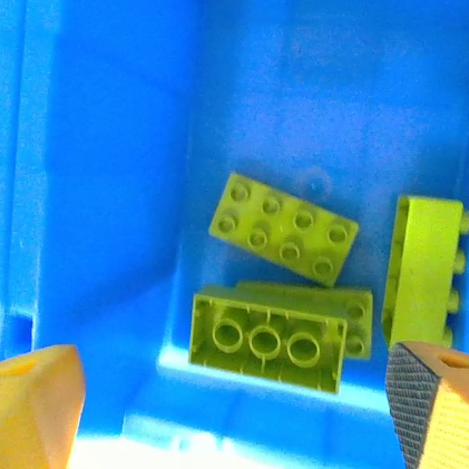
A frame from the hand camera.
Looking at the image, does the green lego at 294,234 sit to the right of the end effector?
Yes

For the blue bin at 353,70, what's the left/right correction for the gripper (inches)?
right by 2.2

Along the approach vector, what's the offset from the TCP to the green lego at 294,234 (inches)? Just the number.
4.2

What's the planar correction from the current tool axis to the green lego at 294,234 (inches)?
right by 1.1 / down by 1.1

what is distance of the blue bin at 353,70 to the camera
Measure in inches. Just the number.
7.9

